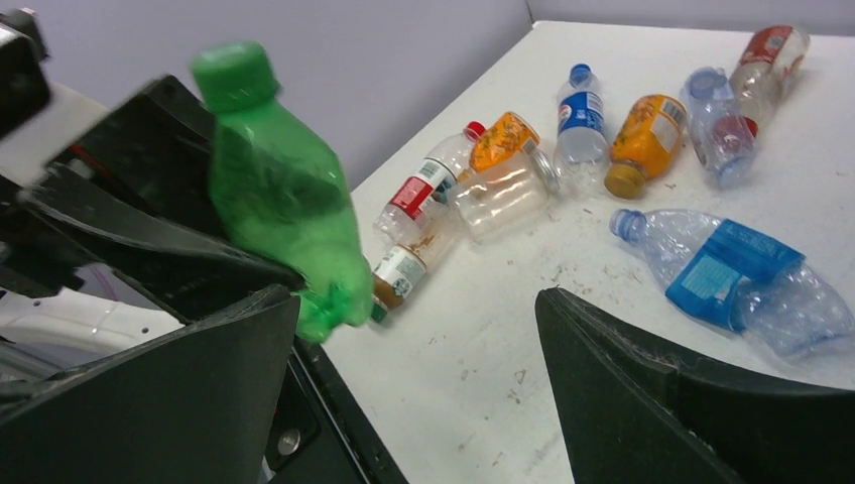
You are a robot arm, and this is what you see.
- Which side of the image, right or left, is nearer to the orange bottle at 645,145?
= right
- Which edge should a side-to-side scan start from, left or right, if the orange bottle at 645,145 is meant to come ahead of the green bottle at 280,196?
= right
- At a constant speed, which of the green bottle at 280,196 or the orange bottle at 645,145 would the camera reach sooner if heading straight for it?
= the green bottle
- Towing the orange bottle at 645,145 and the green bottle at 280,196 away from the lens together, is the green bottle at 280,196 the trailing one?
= yes
